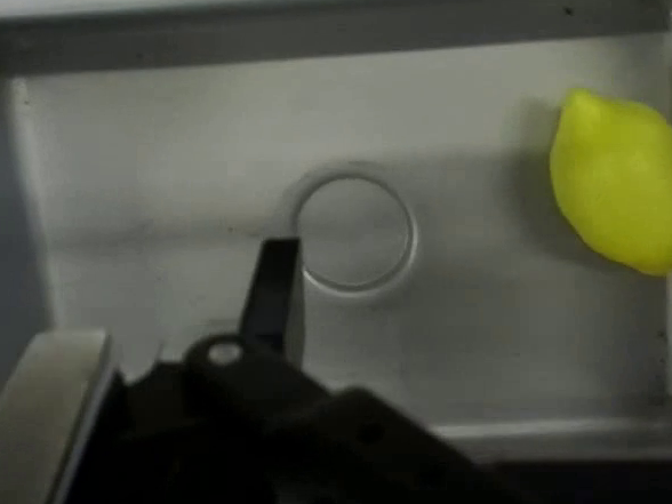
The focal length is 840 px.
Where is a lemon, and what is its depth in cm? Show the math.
Location: (623, 172)
Endpoints: (607, 258), (648, 107)
Apparent size = √((648 − 607)² + (258 − 107)²) = 156 px
Real size ≈ 4.4 cm
Depth = focal length × real size ÷ apparent size = 840 × 4.4 ÷ 156 = 23.7 cm
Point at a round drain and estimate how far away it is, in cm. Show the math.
Location: (353, 220)
Endpoints: (341, 173), (369, 288)
Apparent size = √((369 − 341)² + (288 − 173)²) = 118 px
Real size ≈ 3.8 cm
Depth = focal length × real size ÷ apparent size = 840 × 3.8 ÷ 118 = 27.1 cm
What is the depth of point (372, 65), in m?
0.25
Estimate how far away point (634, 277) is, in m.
0.25
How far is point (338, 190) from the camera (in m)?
0.26
